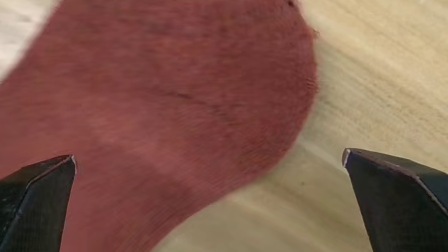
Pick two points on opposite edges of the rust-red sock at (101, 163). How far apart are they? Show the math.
Physical size: about 8.2 cm
Edge pixels: (5, 78), (173, 228)
Size in pixels = sqrt((173 - 5)^2 + (228 - 78)^2) = 225 px
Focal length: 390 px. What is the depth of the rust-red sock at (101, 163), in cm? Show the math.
Distance = focal length * physical size / size in pixels = 390 * 8.2 / 225 = 14.2 cm
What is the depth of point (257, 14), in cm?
13.3
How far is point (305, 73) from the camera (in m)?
0.13
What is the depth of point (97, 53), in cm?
13.7
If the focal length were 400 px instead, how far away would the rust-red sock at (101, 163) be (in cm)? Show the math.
Distance = focal length * physical size / size in pixels = 400 * 8.2 / 225 = 14.6 cm
